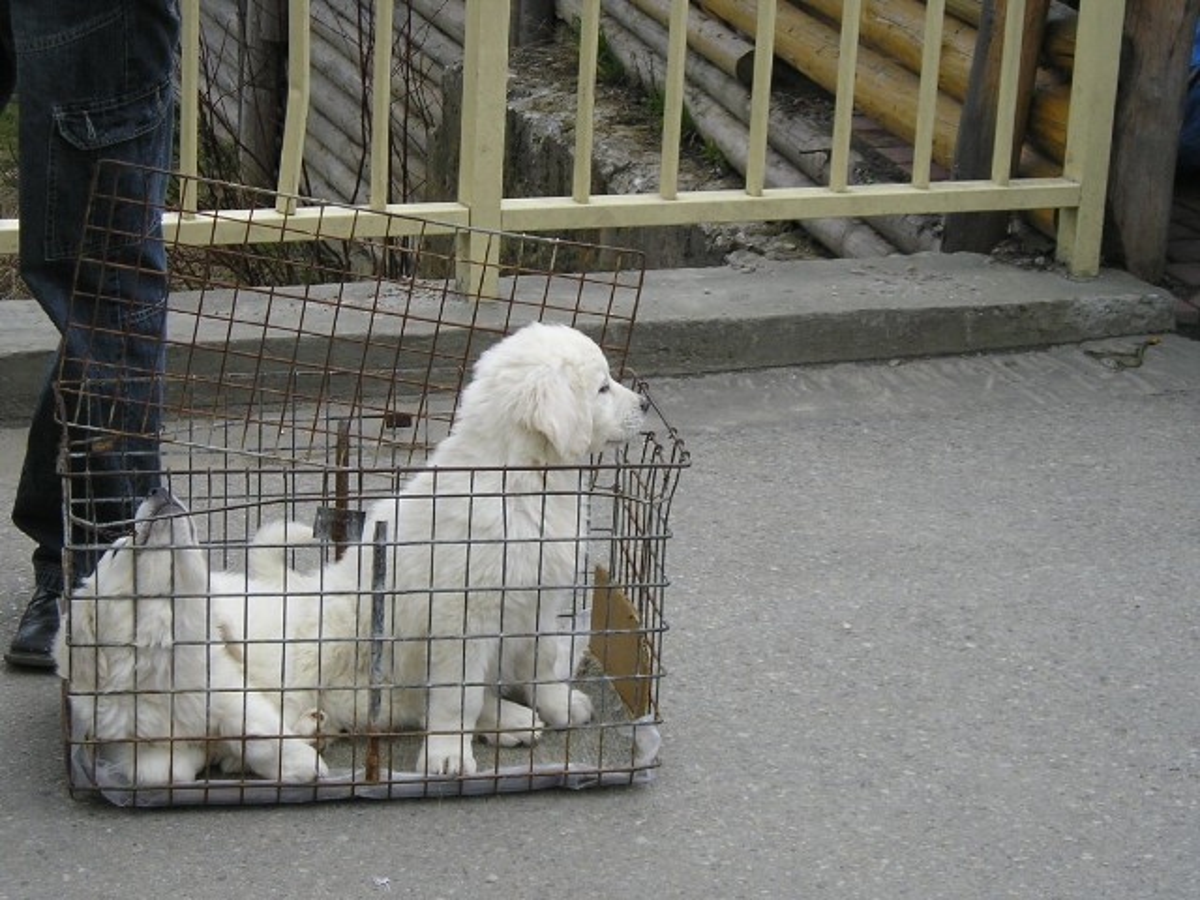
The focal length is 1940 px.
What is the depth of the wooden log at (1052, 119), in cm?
646.9
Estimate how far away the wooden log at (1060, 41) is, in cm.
636.7
